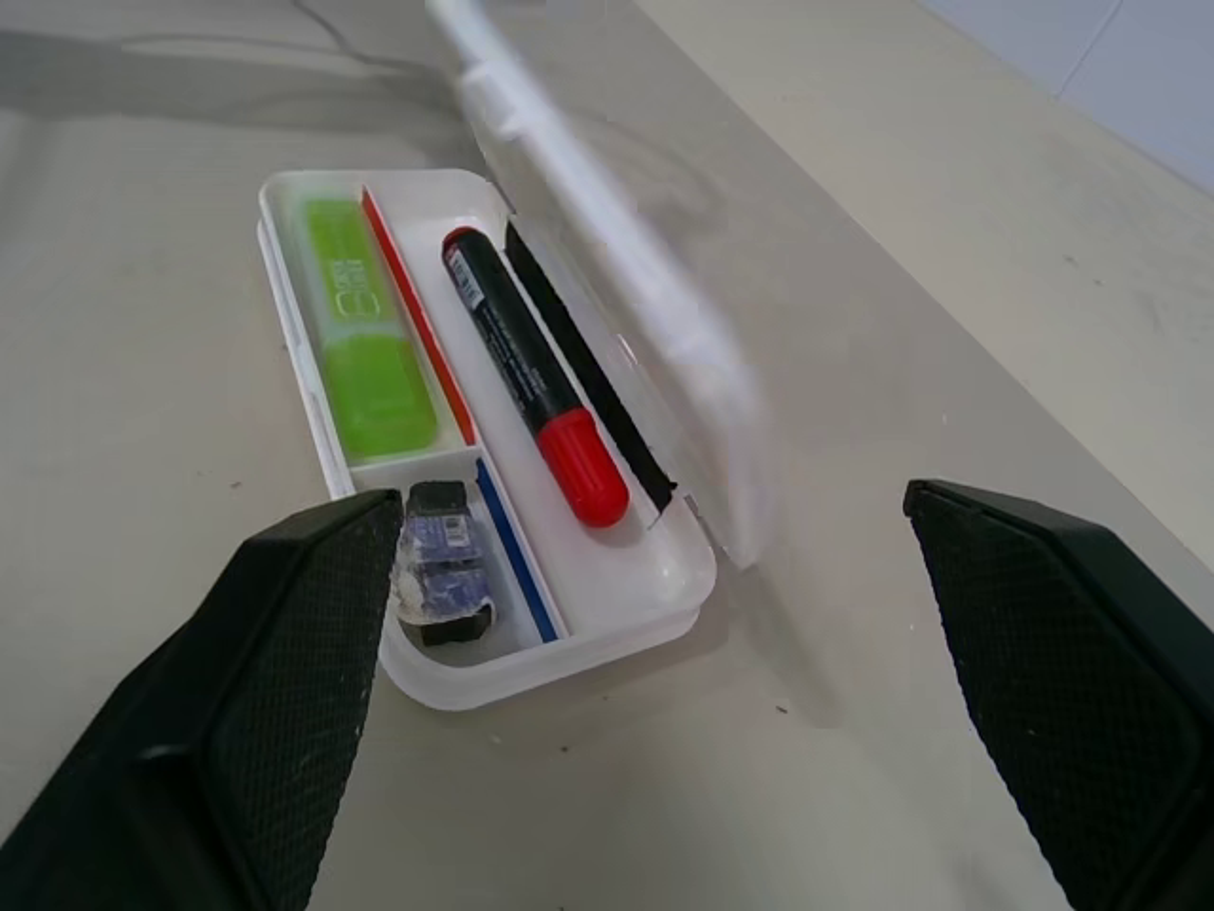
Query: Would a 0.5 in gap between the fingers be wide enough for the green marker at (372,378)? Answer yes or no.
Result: no
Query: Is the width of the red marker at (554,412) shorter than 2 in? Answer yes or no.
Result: yes
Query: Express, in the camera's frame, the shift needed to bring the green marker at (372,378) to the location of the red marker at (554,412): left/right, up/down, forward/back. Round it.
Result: right: 2 in, then down: 0 in, then forward: 0 in
